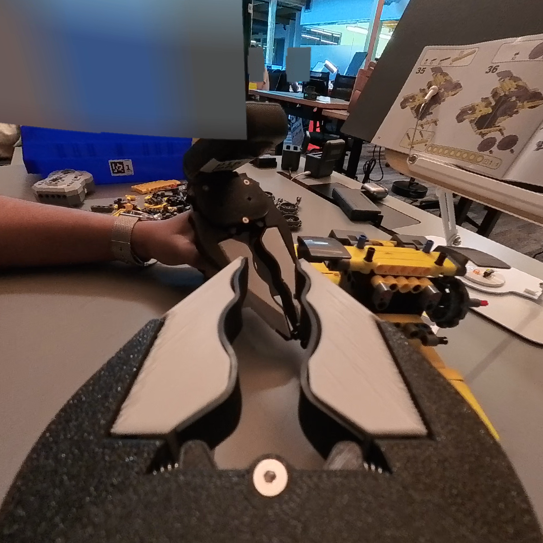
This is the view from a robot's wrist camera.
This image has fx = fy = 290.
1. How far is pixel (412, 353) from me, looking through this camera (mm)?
81 mm.
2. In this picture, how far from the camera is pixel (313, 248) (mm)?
174 mm.
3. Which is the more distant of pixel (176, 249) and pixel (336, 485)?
Pixel (176, 249).
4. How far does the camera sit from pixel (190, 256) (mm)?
289 mm.
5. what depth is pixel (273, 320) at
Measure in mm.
252 mm.
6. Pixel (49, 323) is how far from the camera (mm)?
278 mm.
